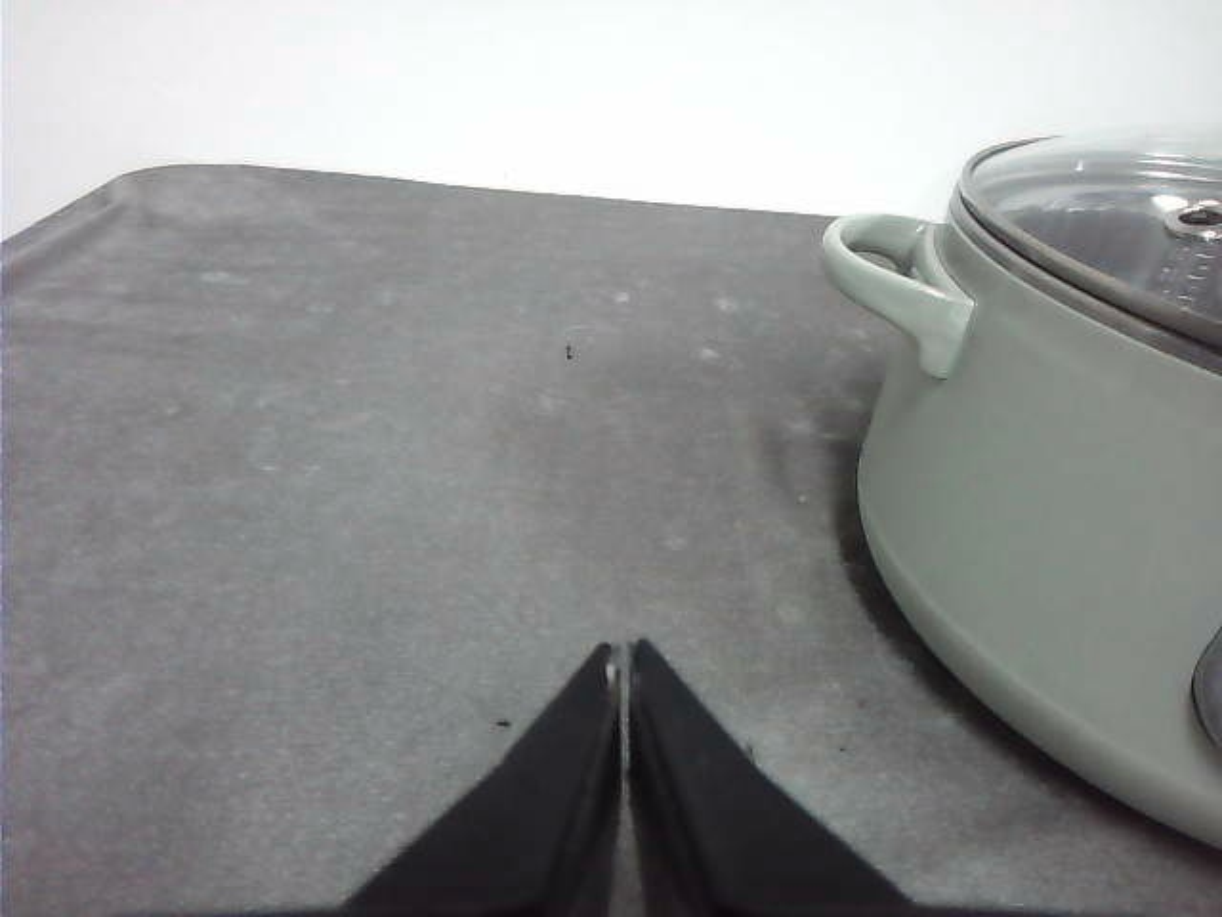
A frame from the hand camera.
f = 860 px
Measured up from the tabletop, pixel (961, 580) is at 5.3 cm.
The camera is 20.9 cm above the tabletop.
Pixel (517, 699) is 0.0 cm above the tabletop.
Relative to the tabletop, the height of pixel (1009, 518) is 7.9 cm.
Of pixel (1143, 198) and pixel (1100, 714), pixel (1100, 714) is lower.
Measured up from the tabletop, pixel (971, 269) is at 13.2 cm.
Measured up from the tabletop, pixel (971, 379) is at 10.6 cm.
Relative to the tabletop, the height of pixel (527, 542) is 0.0 cm.
